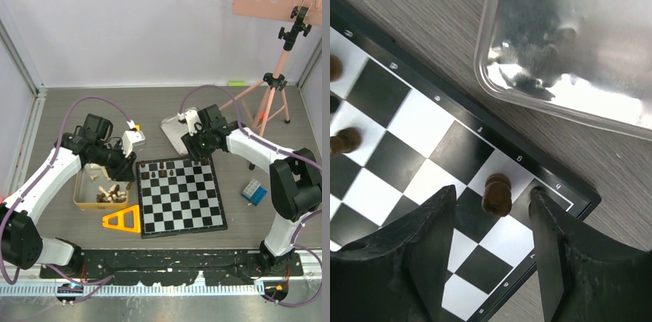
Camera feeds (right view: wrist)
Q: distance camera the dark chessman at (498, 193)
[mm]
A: 167
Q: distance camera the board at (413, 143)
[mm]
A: 189
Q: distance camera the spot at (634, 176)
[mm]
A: 202
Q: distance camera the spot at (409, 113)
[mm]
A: 183
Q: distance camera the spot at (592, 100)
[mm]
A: 188
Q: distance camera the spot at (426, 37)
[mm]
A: 185
